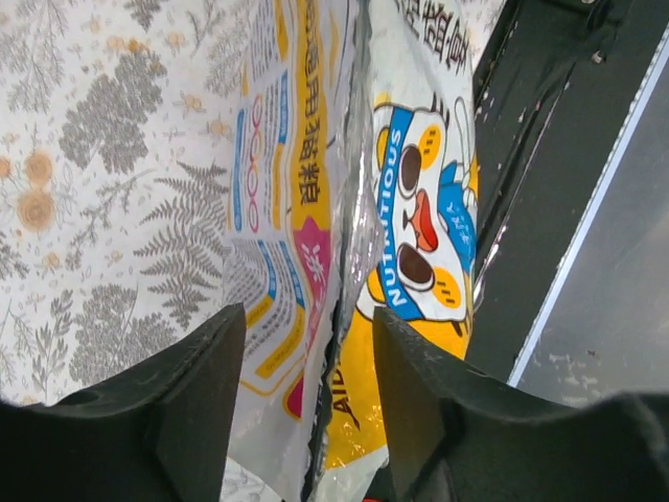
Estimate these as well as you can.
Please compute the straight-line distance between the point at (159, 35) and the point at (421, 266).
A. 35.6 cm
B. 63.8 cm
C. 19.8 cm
A. 35.6 cm
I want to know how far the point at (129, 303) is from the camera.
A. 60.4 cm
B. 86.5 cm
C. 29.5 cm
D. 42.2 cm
D. 42.2 cm
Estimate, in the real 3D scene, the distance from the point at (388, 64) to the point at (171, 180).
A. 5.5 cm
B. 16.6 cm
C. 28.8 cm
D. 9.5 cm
C. 28.8 cm
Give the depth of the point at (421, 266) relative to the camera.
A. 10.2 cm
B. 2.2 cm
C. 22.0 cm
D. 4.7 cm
C. 22.0 cm
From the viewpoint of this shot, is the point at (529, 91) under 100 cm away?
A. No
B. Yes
B. Yes
